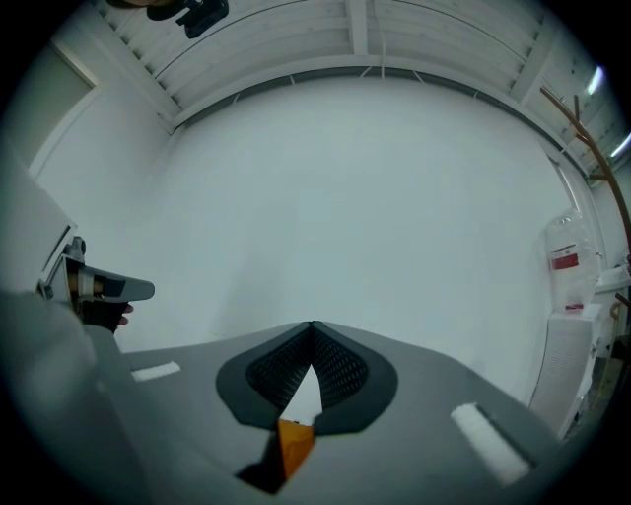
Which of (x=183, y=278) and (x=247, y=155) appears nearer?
(x=183, y=278)

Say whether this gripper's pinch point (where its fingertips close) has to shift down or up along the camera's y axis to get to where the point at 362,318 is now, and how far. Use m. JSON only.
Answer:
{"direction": "down", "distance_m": 0.153}

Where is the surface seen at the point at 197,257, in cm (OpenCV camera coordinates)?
(-53.9, 3.5, 58.1)

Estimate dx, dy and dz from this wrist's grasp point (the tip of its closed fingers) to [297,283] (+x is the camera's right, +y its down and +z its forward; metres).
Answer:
(-0.054, 0.057, 0.377)

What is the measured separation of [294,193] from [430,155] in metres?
0.639

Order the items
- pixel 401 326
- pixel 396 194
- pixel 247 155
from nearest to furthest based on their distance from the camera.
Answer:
pixel 401 326, pixel 396 194, pixel 247 155

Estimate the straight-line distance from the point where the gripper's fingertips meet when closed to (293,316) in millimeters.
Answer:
394

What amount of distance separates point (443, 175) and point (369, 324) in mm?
662

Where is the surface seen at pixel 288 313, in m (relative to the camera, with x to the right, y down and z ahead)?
(-0.090, 0.206, 0.465)

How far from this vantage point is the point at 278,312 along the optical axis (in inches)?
18.52

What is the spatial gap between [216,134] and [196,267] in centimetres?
100.1

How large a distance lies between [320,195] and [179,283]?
2.525ft

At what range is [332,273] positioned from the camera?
0.471 metres

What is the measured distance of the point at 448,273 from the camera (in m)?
0.399

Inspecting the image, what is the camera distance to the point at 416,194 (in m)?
0.481

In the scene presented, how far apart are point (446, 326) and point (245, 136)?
1332mm

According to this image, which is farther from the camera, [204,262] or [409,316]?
[204,262]

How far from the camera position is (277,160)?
63.5 cm

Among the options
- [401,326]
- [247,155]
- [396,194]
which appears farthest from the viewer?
[247,155]

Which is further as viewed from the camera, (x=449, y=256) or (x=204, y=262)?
(x=204, y=262)

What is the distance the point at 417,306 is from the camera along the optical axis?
39.8 cm

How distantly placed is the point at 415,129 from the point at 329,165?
0.525m

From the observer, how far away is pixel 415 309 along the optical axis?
397mm

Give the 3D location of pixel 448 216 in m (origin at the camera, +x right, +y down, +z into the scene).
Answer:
(0.489, -0.125, 0.440)

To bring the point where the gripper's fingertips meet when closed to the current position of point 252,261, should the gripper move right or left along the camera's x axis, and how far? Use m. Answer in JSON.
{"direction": "left", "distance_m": 0.226}

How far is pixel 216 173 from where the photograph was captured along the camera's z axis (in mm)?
698

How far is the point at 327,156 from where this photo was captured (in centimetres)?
59.1
